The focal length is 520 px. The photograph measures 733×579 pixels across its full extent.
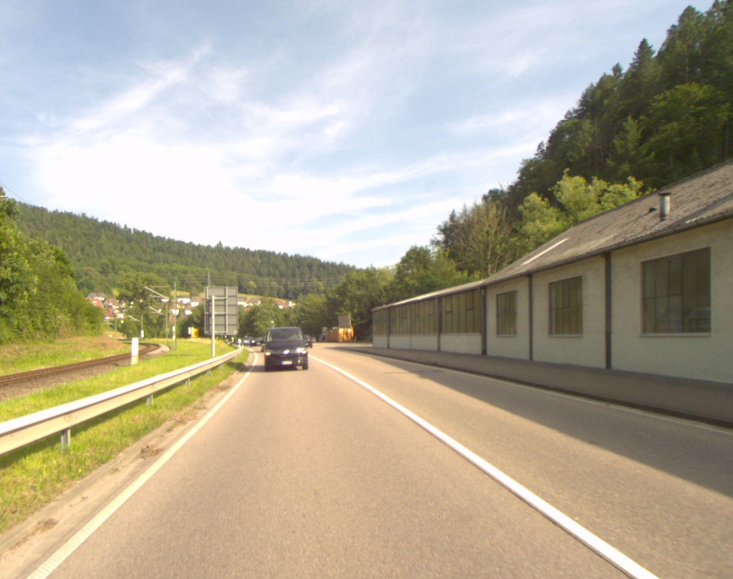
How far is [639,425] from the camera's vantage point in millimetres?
9150

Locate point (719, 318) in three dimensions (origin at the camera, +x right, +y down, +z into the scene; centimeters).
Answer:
(772, 74, 1284)

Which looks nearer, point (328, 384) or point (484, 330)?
point (328, 384)

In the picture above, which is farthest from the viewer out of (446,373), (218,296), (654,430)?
(218,296)

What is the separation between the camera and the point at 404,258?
73.9 metres

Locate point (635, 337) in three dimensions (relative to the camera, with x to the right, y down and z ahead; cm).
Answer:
(739, 143, 1575)

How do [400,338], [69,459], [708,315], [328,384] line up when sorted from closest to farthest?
[69,459], [708,315], [328,384], [400,338]

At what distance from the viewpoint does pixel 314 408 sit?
11.5 m

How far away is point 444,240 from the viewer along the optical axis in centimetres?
7473

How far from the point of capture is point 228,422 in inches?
376

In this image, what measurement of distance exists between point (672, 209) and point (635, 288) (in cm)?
224

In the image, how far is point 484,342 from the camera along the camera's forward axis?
90.6ft

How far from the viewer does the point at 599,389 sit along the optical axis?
12.9 meters

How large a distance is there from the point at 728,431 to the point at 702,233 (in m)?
6.86

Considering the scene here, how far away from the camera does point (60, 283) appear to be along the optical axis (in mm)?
52215

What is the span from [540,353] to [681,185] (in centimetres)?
809

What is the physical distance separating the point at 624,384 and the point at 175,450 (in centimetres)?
1124

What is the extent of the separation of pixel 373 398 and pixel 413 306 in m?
26.9

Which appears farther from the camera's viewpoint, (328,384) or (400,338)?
(400,338)

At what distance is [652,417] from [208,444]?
24.5 feet

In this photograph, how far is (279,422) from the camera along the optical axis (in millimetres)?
9582

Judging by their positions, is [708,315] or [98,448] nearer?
[98,448]

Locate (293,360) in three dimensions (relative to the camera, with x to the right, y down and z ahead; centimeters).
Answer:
(-323, 304, 2151)
